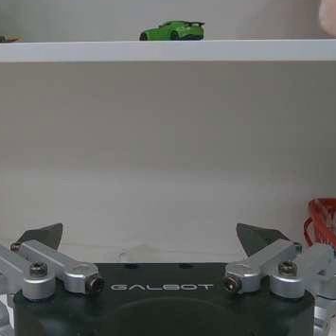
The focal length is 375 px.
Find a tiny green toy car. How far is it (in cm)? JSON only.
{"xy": [172, 30], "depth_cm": 41.3}
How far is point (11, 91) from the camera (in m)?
0.623
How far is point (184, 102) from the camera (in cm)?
58.5
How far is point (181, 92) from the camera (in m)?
0.582
